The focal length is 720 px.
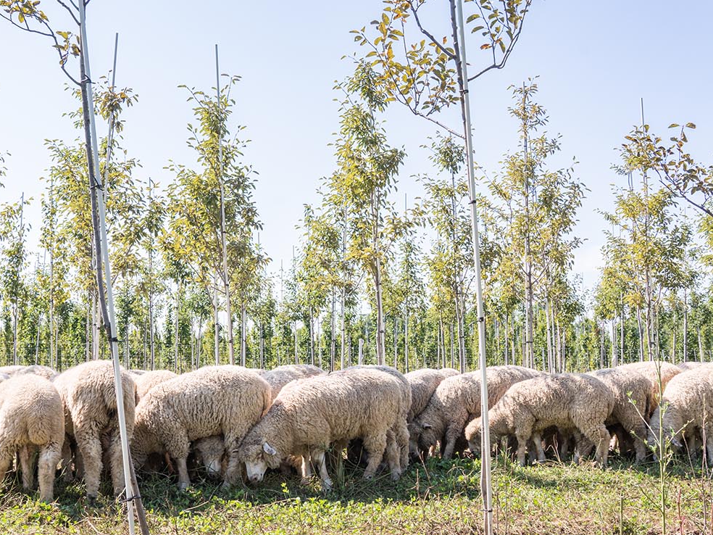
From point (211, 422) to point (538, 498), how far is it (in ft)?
15.1

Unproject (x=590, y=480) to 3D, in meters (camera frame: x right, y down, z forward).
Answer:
(3.37, 3.09, 10.95)

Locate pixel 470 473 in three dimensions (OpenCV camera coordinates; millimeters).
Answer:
(1710, 3141, 11264)

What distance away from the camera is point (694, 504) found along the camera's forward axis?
345 inches

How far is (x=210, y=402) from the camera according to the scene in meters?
10.5

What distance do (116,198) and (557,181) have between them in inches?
510

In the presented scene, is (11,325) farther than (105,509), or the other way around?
(11,325)

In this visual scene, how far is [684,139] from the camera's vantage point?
7.25 m

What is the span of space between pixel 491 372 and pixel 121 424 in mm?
9938

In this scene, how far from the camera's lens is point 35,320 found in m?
35.5

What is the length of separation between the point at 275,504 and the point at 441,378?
6957 mm

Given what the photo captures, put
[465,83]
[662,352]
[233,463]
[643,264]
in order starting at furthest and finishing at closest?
[662,352]
[643,264]
[233,463]
[465,83]

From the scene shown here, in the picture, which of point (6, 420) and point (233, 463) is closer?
point (6, 420)

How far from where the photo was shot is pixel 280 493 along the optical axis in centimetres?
999

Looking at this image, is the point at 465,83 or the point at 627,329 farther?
the point at 627,329

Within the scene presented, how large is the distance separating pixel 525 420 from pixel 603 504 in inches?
160

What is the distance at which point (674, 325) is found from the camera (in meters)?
46.1

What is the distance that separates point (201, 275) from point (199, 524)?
35.8ft

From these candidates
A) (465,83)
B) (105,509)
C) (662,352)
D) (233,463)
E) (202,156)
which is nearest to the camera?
(465,83)

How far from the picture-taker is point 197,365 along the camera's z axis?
3697 centimetres

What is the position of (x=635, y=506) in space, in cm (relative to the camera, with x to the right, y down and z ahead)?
(318, 275, 873)

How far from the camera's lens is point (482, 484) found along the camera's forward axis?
235 inches

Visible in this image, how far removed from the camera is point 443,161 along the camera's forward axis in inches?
855
